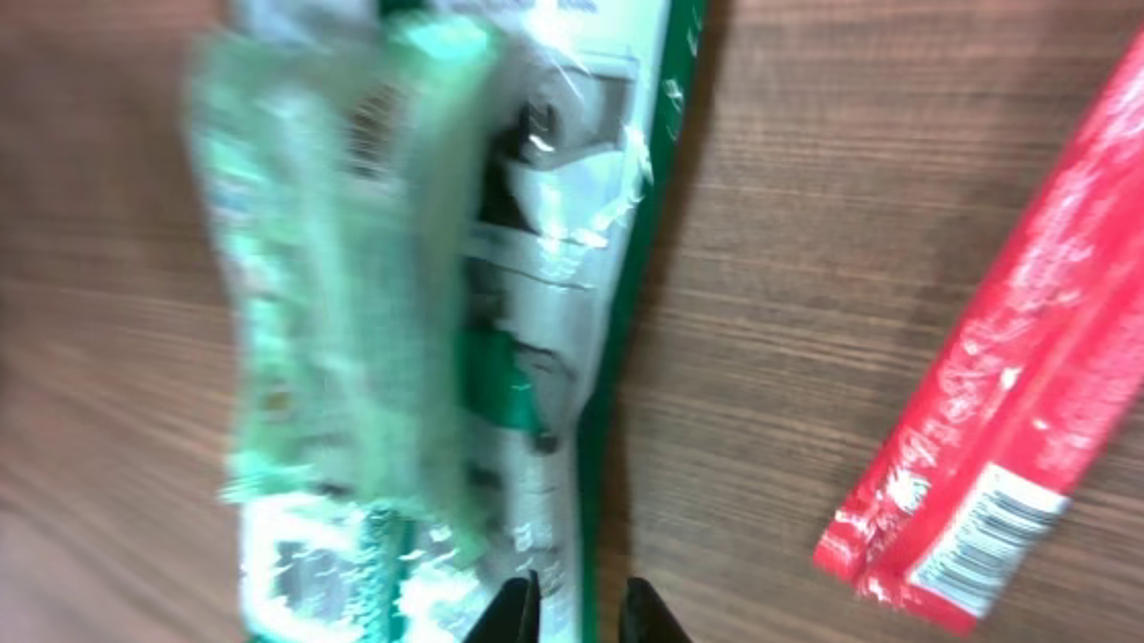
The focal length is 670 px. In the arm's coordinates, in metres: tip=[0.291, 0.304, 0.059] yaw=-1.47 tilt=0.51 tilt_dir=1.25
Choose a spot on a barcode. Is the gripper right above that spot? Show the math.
Barcode: at (1008, 511)
Where the gripper would land: (714, 457)
Gap right in the picture ≈ 0.058 m
Gap up in the picture ≈ 0.002 m
Picture right, in the arm's axes = (cos(yaw), sin(yaw)) = (cos(-1.47), sin(-1.47)) = (0.101, -0.995)
Picture up, in the arm's axes = (-sin(yaw), cos(yaw)) = (0.995, 0.101)
Move = gap right × picture right + gap up × picture up = 0.058 × (0.101, -0.995) + 0.002 × (0.995, 0.101) = (0.008, -0.058) m
New position = tip + move = (0.291, 0.304) + (0.008, -0.058) = (0.299, 0.246) m
Distance to move = √(0.008² + (-0.058)²) = 0.059 m
Lined up (within 0.02 m)? 0.059 ≥ 0.02, so no
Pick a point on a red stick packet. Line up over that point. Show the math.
Red stick packet: at (1112, 262)
Where the gripper would land: (714, 457)
Gap right in the picture ≈ 0.066 m
Gap up in the picture ≈ 0.049 m
Picture right, in the arm's axes = (cos(yaw), sin(yaw)) = (cos(-1.47), sin(-1.47)) = (0.101, -0.995)
Picture up, in the arm's axes = (-sin(yaw), cos(yaw)) = (0.995, 0.101)
Move = gap right × picture right + gap up × picture up = 0.066 × (0.101, -0.995) + 0.049 × (0.995, 0.101) = (0.055, -0.061) m
New position = tip + move = (0.291, 0.304) + (0.055, -0.061) = (0.346, 0.243) m
Distance to move = √(0.055² + (-0.061)²) = 0.082 m
Lined up already (within 0.02 m)? 0.082 ≥ 0.02, so no
